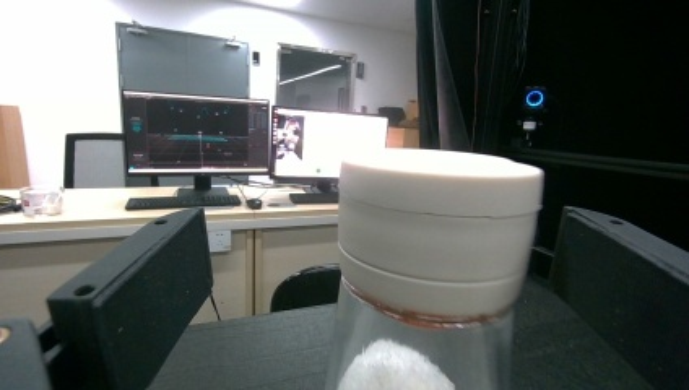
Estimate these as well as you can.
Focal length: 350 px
[INFO] d(the jar at <439, 236>, the spot at pixel <160, 155>): 162 centimetres
[INFO] the spot at pixel <218, 307> compared to the jar at <439, 236>, nearer: the jar at <439, 236>
[INFO] depth to the spot at pixel <104, 225>: 114 centimetres
[INFO] straight-line distance the spot at pixel <218, 307> to the spot at pixel <130, 77>: 275 centimetres
[INFO] depth reading for the spot at pixel <160, 155>: 148 centimetres
[INFO] true distance the spot at pixel <554, 65> to the spot at pixel <251, 301>: 142 centimetres
